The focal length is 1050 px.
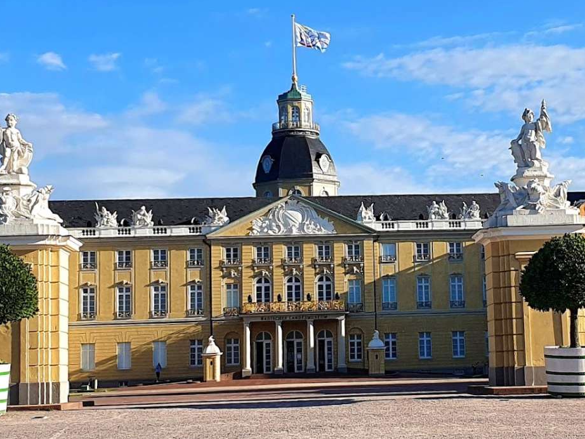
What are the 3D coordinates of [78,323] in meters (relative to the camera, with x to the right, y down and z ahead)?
(-12.01, 5.85, 58.63)

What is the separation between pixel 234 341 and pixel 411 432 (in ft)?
146

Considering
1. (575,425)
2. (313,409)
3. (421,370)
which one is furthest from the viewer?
(421,370)

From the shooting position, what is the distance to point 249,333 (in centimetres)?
5801

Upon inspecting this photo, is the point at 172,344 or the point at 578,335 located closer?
the point at 578,335

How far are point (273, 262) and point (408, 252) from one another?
302 inches

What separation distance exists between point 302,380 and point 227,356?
1204cm

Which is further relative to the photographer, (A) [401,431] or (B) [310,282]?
(B) [310,282]

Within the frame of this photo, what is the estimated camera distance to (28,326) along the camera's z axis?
73.1ft

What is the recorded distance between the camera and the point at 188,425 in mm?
17325

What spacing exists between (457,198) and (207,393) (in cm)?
3067

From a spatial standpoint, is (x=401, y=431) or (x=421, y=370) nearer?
(x=401, y=431)

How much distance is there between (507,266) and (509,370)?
2.28m

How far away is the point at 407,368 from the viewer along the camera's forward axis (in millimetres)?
57926

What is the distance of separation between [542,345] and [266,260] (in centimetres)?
3677

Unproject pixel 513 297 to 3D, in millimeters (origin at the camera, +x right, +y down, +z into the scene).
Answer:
(4846, 1718, 22986)

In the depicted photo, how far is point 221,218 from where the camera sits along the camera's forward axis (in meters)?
60.0

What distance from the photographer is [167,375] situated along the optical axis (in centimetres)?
5779

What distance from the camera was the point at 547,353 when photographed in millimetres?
21040

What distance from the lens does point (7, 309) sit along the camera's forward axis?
20.3m

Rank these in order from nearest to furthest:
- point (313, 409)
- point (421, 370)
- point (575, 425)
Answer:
point (575, 425) < point (313, 409) < point (421, 370)

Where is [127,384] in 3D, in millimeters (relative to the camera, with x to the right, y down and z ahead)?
(-9028, 9063, 57304)

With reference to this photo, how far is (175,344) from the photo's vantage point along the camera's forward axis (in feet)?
193
